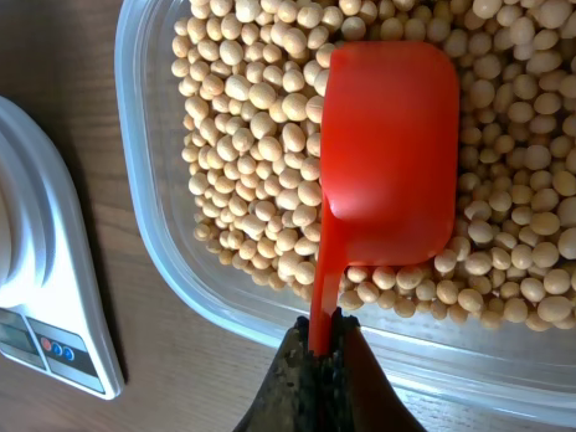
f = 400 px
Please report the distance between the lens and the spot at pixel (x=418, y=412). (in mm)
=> About 190 millimetres
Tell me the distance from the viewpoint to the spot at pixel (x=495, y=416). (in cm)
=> About 17.0 centimetres
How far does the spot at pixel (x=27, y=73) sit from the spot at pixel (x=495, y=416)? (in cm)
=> About 32.4 centimetres
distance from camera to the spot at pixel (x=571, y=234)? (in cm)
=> About 9.1 centimetres
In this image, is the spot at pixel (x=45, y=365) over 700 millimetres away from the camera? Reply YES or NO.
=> NO
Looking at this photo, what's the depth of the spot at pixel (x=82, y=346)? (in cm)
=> About 28.6 centimetres
